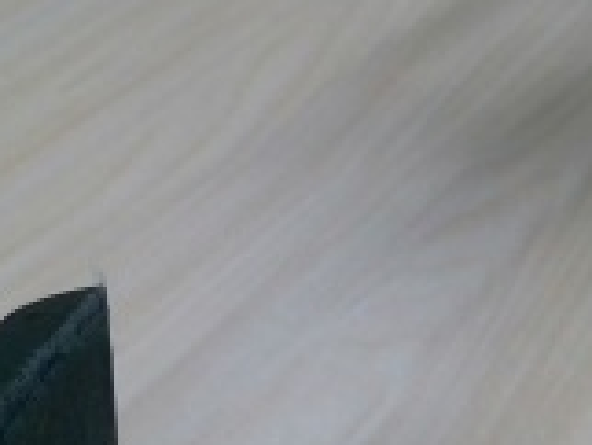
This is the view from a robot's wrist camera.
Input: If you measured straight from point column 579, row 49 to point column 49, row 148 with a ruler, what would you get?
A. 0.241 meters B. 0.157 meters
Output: A
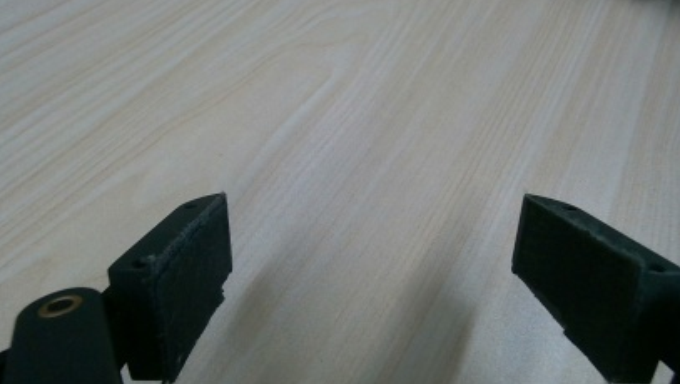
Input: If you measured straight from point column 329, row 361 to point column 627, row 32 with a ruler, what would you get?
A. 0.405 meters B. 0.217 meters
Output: B
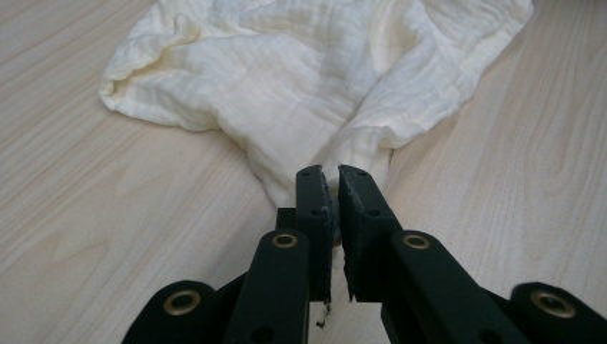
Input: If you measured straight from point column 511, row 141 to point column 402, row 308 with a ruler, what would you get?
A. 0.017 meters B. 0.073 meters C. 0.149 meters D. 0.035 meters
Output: C
